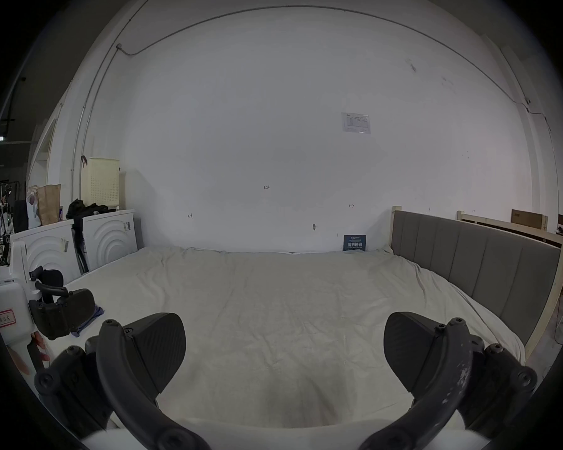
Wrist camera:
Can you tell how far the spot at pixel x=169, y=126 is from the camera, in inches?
48.1 in.
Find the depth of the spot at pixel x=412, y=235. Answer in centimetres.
84.3 cm.
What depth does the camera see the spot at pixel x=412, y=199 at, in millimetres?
1149 mm.
